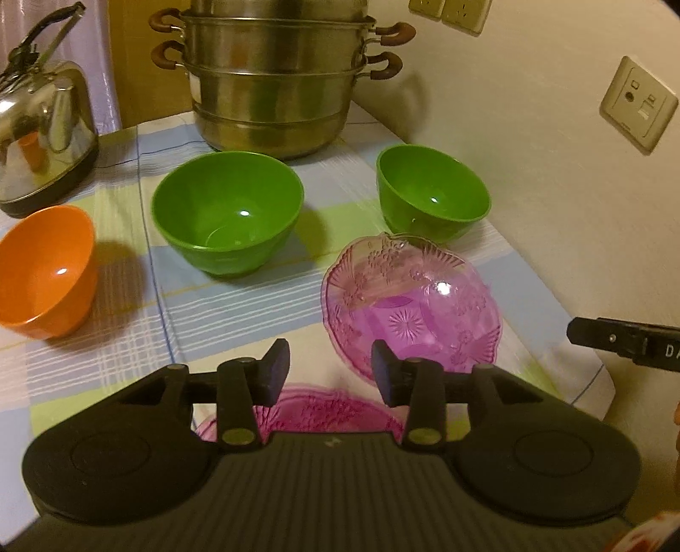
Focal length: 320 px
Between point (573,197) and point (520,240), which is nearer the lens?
point (573,197)
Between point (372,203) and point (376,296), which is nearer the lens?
point (376,296)
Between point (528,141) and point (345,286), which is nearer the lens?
point (345,286)
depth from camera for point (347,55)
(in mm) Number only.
356
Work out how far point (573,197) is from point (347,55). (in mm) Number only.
360
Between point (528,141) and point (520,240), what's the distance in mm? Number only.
152
